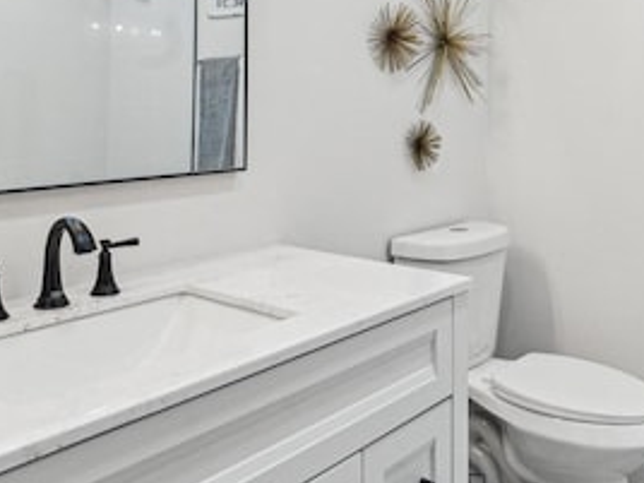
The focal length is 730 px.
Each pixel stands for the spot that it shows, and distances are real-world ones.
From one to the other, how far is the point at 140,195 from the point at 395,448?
723 millimetres

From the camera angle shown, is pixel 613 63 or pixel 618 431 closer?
pixel 618 431

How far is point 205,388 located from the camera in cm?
97

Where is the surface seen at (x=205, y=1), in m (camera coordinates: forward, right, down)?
(1.59, -0.25, -0.53)

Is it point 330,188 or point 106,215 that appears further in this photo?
point 330,188

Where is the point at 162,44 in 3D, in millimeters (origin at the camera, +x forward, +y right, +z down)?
(1528, -333, -418)

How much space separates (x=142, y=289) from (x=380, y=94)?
952 mm

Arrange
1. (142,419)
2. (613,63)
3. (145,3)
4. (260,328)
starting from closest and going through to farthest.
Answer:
1. (142,419)
2. (260,328)
3. (145,3)
4. (613,63)

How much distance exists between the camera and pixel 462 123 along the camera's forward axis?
240 centimetres

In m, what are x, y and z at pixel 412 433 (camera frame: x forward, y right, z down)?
(1.34, 0.16, 0.33)

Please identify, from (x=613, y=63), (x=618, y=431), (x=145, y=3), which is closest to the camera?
(x=145, y=3)

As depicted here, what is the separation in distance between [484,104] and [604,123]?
425 mm

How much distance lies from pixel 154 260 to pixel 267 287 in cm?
30

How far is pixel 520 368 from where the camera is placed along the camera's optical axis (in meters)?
2.11

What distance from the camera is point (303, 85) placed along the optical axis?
185 cm

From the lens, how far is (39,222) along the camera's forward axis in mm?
1399

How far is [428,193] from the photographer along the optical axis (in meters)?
2.28

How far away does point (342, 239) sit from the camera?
6.56 feet

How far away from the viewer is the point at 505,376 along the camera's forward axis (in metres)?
2.06

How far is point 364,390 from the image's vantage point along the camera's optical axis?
1247 mm

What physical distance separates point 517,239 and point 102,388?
1.83 metres

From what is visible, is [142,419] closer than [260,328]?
Yes

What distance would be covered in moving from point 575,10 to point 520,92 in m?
0.32
